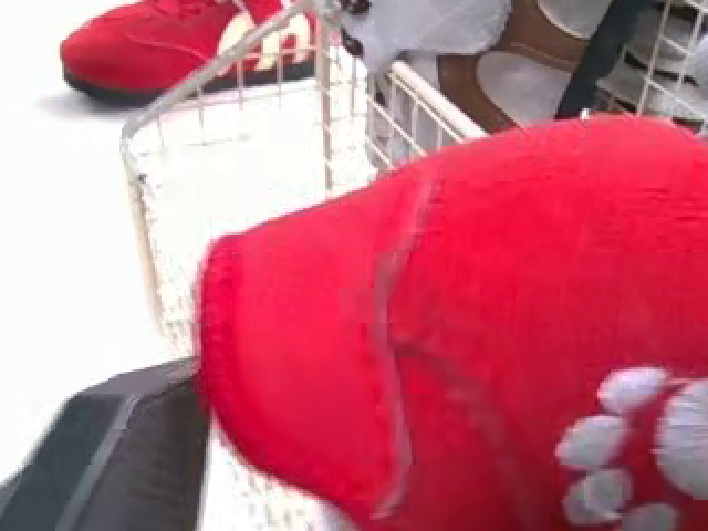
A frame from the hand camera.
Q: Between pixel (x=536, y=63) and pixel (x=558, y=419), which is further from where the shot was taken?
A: pixel (x=536, y=63)
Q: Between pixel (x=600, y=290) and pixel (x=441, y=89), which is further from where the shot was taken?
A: pixel (x=441, y=89)
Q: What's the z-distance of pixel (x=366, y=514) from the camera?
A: 8.2 cm
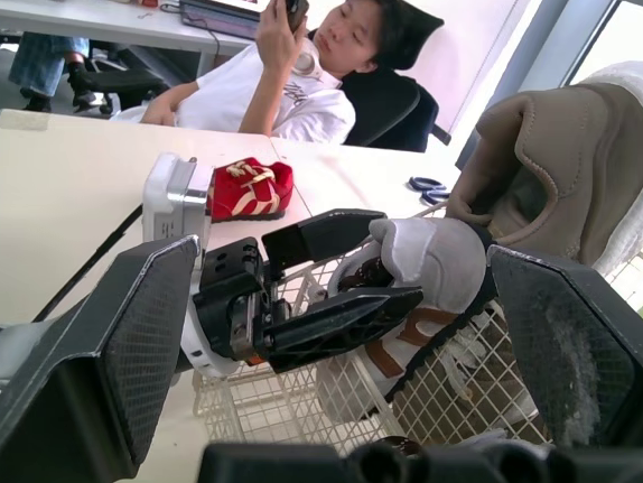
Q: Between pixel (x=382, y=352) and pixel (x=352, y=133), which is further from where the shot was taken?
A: pixel (x=352, y=133)
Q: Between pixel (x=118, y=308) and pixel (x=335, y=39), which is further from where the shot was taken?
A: pixel (x=335, y=39)
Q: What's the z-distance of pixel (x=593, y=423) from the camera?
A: 6.8 cm
